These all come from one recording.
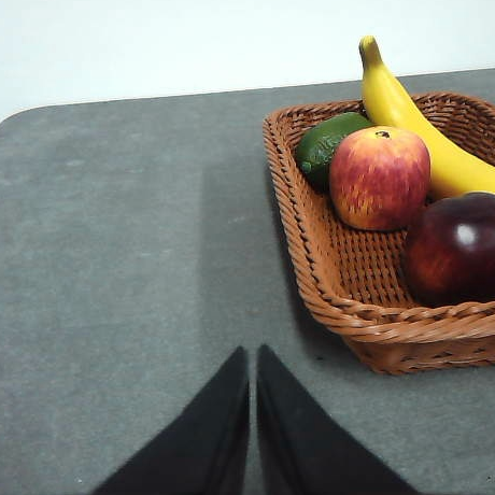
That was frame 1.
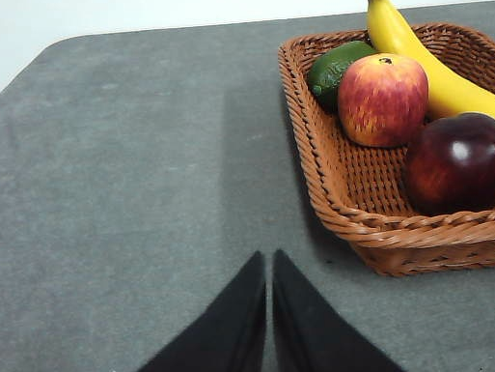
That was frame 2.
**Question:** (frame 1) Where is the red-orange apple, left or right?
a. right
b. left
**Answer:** a

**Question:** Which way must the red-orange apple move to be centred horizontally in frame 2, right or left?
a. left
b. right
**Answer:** a

